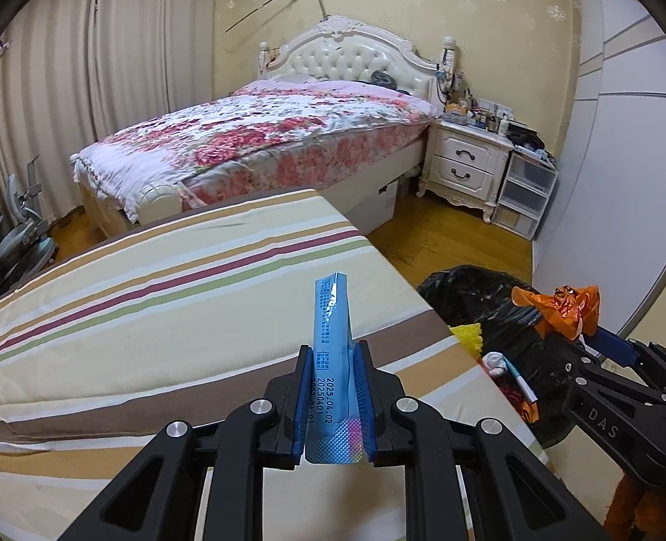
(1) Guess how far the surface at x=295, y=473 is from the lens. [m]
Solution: 0.124 metres from the camera.
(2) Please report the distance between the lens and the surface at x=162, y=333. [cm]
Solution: Somewhere near 19.3 centimetres.
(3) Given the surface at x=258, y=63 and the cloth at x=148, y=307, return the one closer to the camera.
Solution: The nearer one is the cloth at x=148, y=307.
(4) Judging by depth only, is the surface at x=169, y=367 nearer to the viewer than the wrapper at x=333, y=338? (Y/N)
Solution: N
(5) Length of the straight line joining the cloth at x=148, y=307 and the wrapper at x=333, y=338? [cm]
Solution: Straight line: 19.5 centimetres.
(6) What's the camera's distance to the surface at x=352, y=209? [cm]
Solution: I'd estimate 118.1 centimetres.
